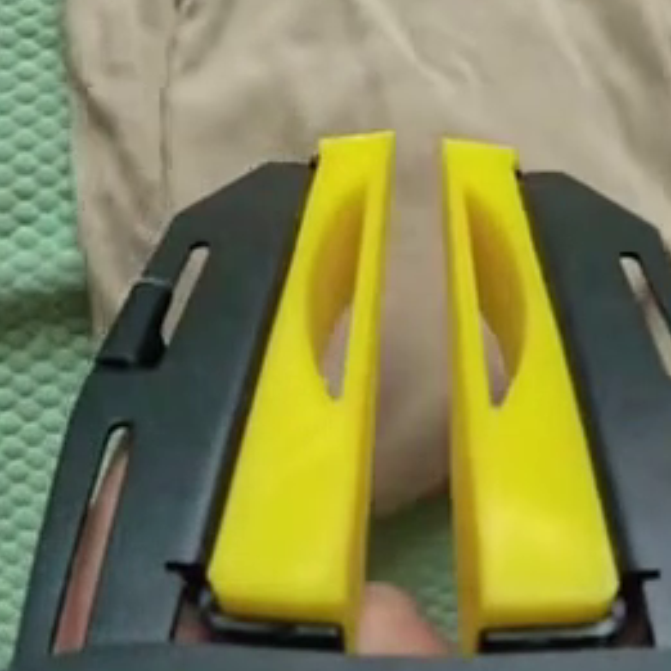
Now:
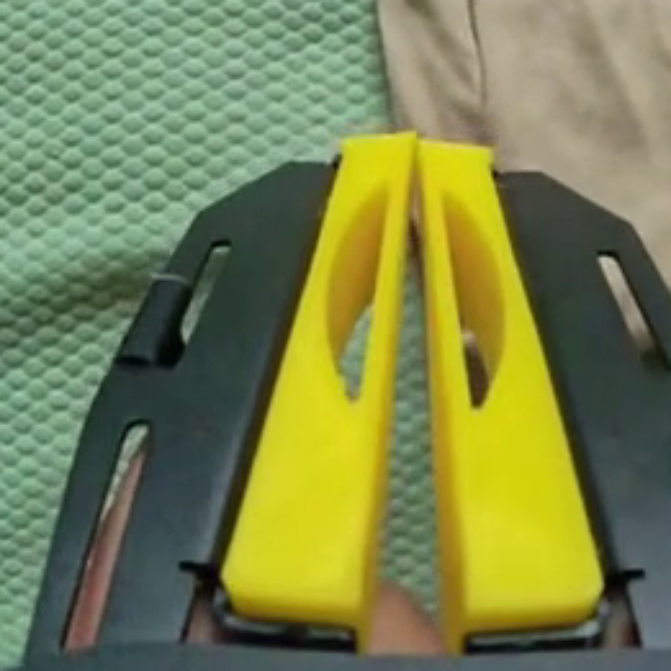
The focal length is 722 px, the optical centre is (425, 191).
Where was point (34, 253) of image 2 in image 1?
out of view
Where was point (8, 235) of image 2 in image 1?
out of view
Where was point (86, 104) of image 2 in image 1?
out of view
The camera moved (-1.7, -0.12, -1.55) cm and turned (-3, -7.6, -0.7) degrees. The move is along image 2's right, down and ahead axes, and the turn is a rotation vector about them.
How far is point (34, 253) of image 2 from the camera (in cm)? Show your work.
Match in image 1: out of view, so can't triangulate
Depth by eye ≈ 19.9 cm
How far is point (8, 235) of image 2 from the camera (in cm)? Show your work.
Match in image 1: out of view, so can't triangulate
Depth by eye ≈ 19.9 cm
